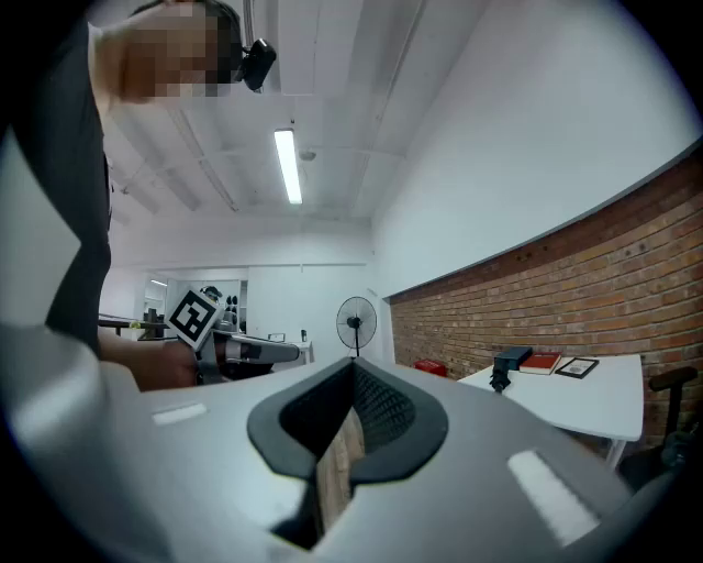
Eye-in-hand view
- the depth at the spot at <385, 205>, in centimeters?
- about 266 centimeters
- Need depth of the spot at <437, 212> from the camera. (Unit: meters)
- about 1.41 meters
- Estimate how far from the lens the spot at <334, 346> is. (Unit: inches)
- about 111 inches
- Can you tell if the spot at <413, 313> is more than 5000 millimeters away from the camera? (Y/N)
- N
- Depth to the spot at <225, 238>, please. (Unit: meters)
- about 2.86 meters
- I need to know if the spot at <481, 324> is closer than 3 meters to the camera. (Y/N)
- Y
